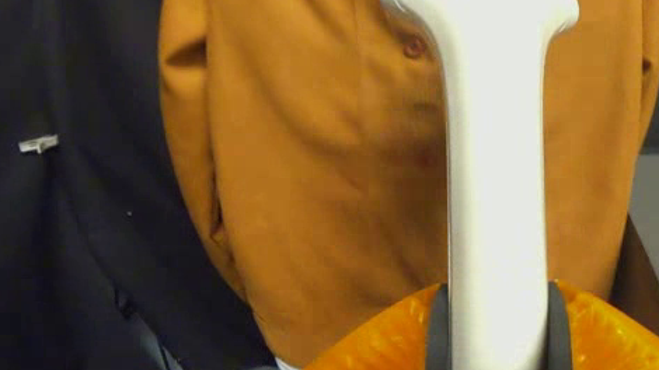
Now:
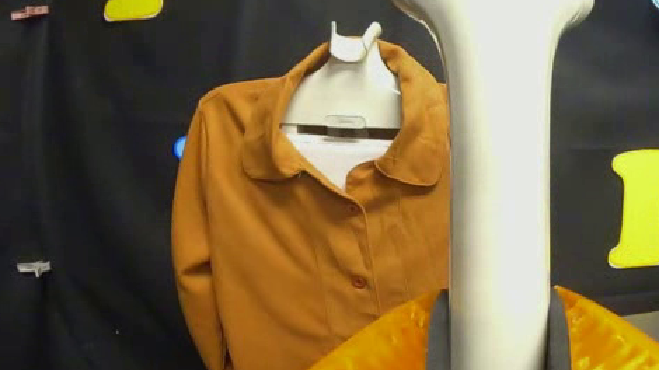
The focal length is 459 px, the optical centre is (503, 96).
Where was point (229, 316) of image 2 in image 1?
[222, 127]
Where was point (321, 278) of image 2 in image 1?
[359, 46]
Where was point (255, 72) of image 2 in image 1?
out of view
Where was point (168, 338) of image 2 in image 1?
[182, 205]
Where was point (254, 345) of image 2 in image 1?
[253, 170]
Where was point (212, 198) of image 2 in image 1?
out of view
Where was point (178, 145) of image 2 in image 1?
out of view
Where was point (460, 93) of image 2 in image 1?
moved
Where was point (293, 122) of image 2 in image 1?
out of view
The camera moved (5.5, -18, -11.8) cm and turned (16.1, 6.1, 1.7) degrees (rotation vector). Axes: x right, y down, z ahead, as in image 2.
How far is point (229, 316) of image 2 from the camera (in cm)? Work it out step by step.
In image 1: (222, 127)
Lens distortion: too large to triangulate
Estimated depth ≈ 39.9 cm
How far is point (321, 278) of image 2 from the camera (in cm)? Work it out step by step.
In image 1: (359, 46)
Lens distortion: too large to triangulate
Estimated depth ≈ 44.0 cm
